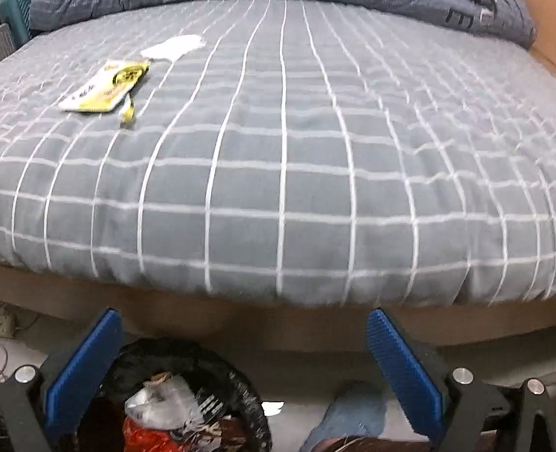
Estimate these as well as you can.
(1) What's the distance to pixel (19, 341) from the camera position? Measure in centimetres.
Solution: Close to 58.6 cm.
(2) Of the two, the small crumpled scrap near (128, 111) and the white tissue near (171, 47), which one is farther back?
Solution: It's the white tissue.
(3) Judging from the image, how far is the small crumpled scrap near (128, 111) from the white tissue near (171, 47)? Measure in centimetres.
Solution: Roughly 26.5 cm.
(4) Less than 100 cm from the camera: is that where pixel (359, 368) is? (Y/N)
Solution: Y
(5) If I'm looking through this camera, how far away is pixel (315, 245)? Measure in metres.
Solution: I'd estimate 0.219 m.
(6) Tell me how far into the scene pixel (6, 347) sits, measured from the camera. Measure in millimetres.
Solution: About 559 mm from the camera.
